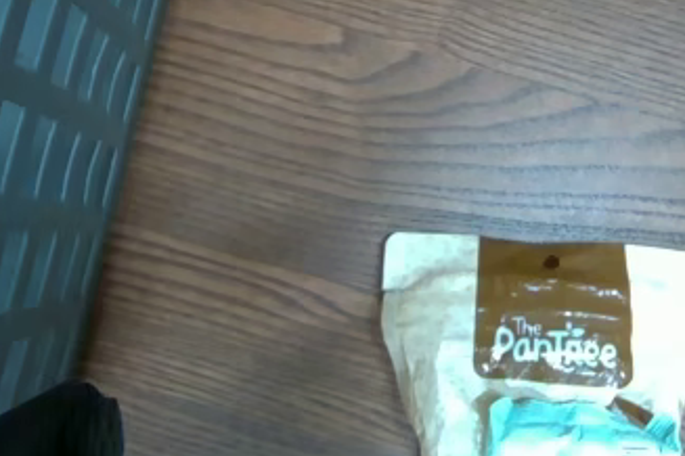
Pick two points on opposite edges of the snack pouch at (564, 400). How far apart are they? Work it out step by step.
Actual size ≈ 12.4 cm
Endpoints: (402, 394), (682, 406)
Apparent size = √((682 - 402)² + (406 - 394)²) = 280 px
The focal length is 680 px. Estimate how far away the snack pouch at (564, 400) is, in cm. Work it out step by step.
Depth = focal length · actual size / apparent size = 680 · 12.4 / 280 = 30.1 cm
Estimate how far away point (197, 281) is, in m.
0.326
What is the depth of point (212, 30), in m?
0.339
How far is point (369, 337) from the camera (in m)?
0.327
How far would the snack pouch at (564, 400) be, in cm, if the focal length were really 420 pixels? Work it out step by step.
Depth = focal length · actual size / apparent size = 420 · 12.4 / 280 = 18.6 cm
